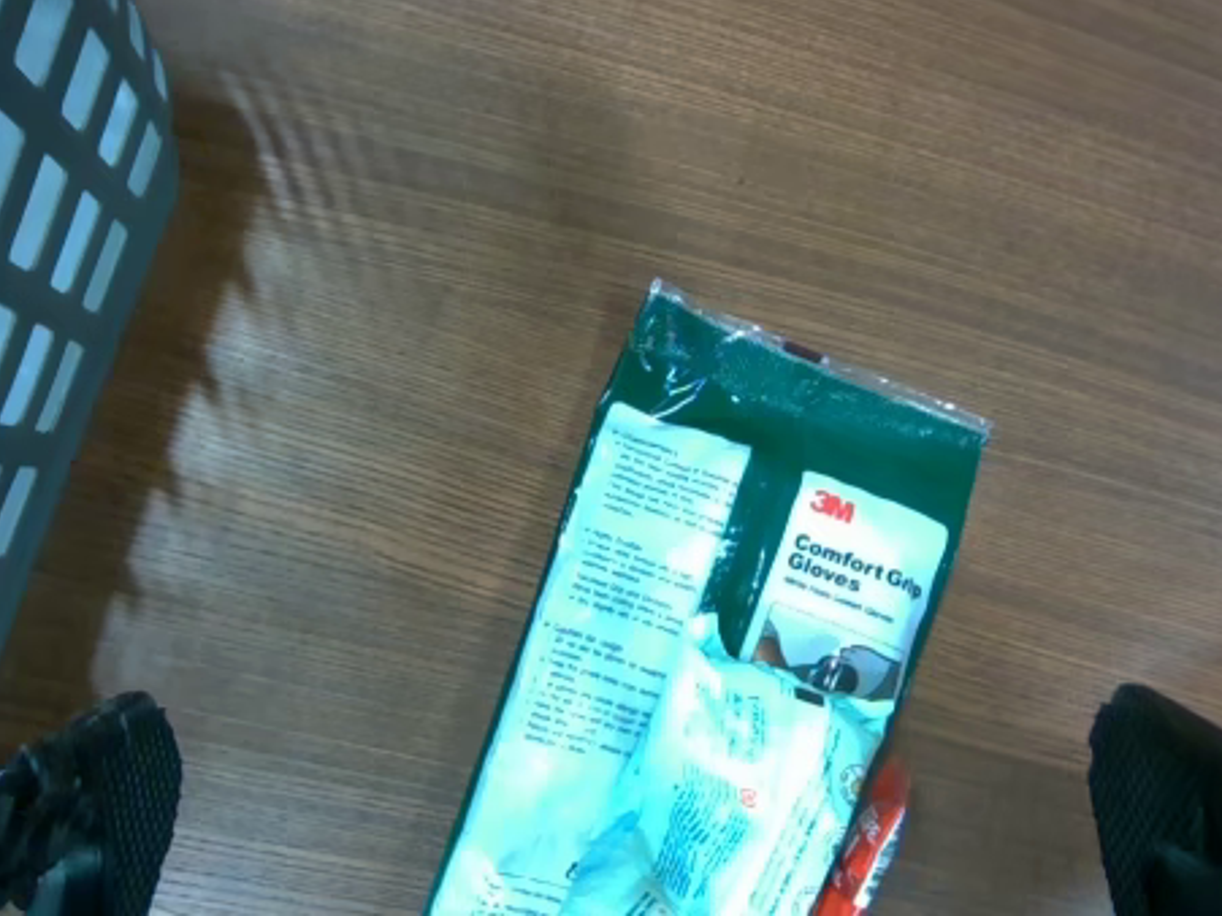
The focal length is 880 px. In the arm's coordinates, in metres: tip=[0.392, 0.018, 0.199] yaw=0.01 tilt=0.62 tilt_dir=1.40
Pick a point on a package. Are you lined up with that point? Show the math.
Package: pixel (762, 513)
Spot straight below the gripper: (558, 620)
Gap right in the image ≈ 0.068 m
Gap up in the image ≈ 0.035 m
Image right, in the arm's axes = (cos(yaw), sin(yaw)) = (cos(0.01), sin(0.01)) = (1.000, 0.010)
Image up, in the arm's axes = (-sin(yaw), cos(yaw)) = (-0.010, 1.000)
Move = gap right × image right + gap up × image up = 0.068 × (1.000, 0.010) + 0.035 × (-0.010, 1.000) = (0.068, 0.036) m
New position = tip + move = (0.392, 0.018) + (0.068, 0.036) = (0.460, 0.054) m
Distance to move = √(0.068² + 0.036²) = 0.077 m
Lined up (within 0.02 m)? 0.077 ≥ 0.02, so no
